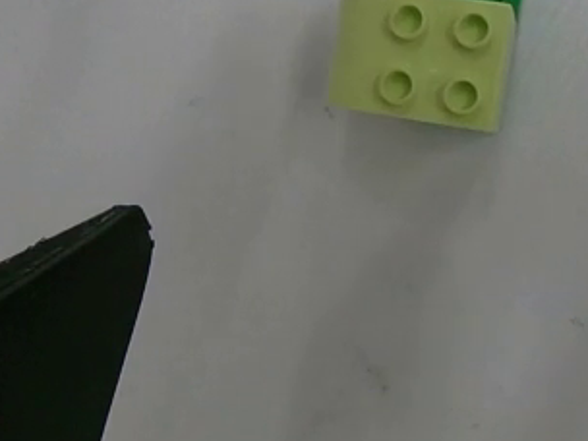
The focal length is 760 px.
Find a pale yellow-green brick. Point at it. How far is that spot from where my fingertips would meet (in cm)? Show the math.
Where the fingertips would meet: at (366, 223), depth ~ 14.9 cm
Pale yellow-green brick: at (418, 57), depth ~ 18.5 cm
Forward = object depth - fingertip depth = 18.5 - 14.9 = 3.6 cm
Right of the fingertips ~ 1.1 cm
Down from the fingertips ~ -3.7 cm
Straight-line distance = sqrt(forward**2 + right**2 + down**2) = sqrt(3.6**2 + 1.1**2 + (-3.7)**2) = 5.3 cm
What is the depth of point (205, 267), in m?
0.25
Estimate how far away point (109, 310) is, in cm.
13.4
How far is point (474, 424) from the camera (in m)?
0.23
